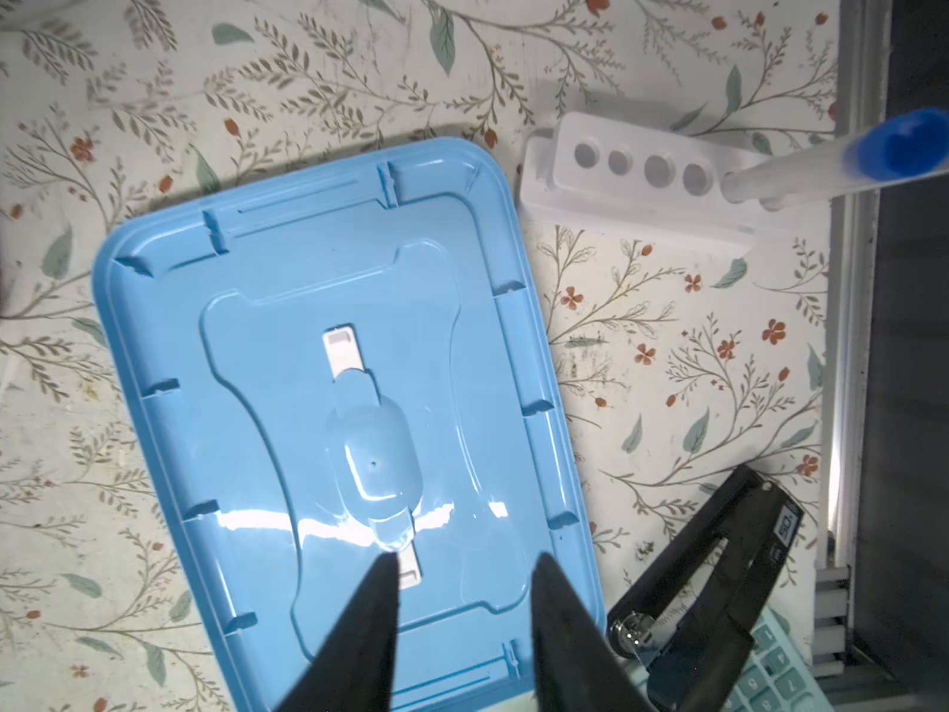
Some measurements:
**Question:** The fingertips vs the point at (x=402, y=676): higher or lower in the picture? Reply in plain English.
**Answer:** In the picture, the fingertips appear higher than the point at (x=402, y=676).

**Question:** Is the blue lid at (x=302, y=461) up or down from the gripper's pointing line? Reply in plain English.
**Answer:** Go down.

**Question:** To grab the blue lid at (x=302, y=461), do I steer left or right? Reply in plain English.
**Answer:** Left, that's it.

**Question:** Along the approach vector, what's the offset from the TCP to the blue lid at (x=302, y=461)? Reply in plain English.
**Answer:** 13.7 cm more.

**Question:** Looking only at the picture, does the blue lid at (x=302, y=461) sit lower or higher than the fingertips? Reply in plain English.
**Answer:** In the picture, the blue lid at (x=302, y=461) appears higher than the fingertips.

